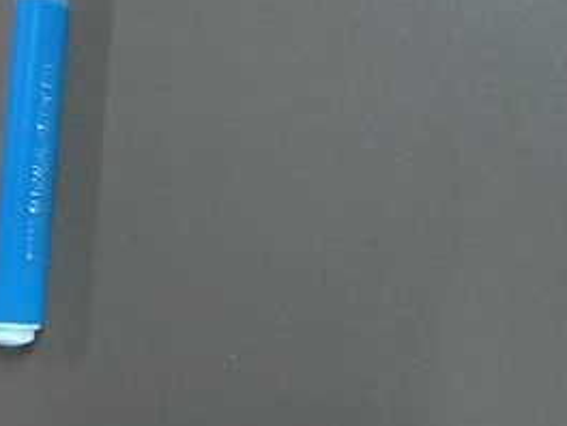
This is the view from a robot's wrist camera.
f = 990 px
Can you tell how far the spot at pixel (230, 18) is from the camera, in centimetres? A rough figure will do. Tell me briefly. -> Depth: 29 cm.
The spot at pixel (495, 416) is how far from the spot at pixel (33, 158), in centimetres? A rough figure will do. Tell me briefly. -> Approximately 15 cm.
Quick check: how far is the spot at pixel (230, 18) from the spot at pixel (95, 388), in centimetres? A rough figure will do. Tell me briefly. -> Looks like 11 cm.
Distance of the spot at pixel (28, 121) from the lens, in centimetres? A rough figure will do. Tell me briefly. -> Maybe 28 cm.
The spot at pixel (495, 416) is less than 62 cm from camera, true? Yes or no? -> Yes
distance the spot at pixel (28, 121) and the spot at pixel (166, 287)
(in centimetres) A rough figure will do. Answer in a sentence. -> It comes to 6 cm.
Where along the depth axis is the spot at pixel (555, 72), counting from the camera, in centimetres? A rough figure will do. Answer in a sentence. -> I'd say 28 cm.
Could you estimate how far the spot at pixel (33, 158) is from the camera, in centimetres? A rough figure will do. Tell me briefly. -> About 28 cm from the camera.
